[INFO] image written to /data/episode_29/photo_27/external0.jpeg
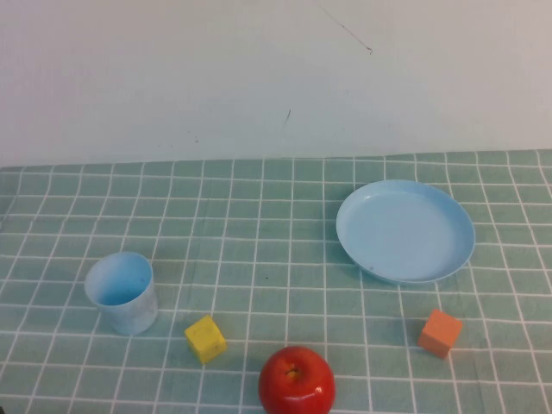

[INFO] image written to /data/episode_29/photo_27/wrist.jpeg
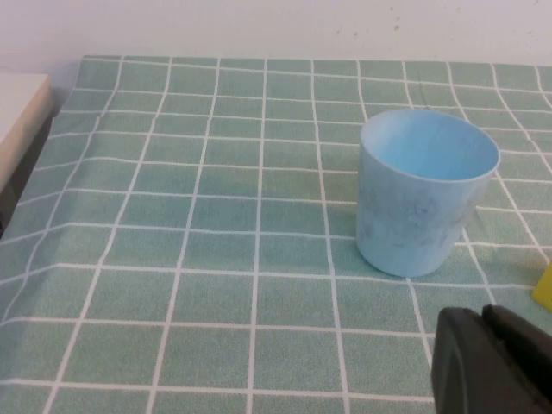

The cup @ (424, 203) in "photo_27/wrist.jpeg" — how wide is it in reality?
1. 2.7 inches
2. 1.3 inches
1. 2.7 inches
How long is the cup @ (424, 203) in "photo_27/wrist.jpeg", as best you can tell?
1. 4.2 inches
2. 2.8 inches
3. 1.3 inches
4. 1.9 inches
1. 4.2 inches
